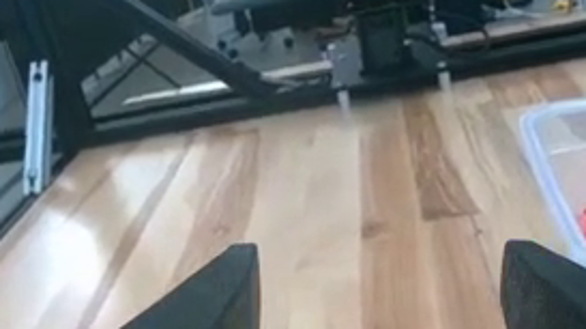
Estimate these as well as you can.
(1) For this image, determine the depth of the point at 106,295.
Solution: 0.491 metres
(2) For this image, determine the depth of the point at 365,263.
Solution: 0.454 metres
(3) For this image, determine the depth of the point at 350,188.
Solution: 0.559 metres
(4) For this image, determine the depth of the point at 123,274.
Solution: 0.515 metres
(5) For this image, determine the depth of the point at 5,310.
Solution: 0.504 metres
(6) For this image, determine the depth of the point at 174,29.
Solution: 0.744 metres
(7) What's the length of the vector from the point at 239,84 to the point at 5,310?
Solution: 0.352 metres
